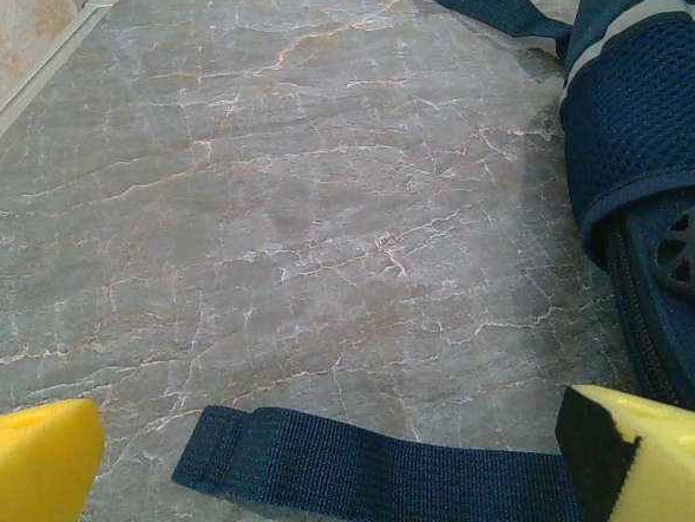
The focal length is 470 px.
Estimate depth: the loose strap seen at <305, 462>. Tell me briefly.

Depth: 14.3 centimetres.

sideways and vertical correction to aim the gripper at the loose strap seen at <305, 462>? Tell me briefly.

Just 0.7 centimetres left and 5.2 centimetres down.

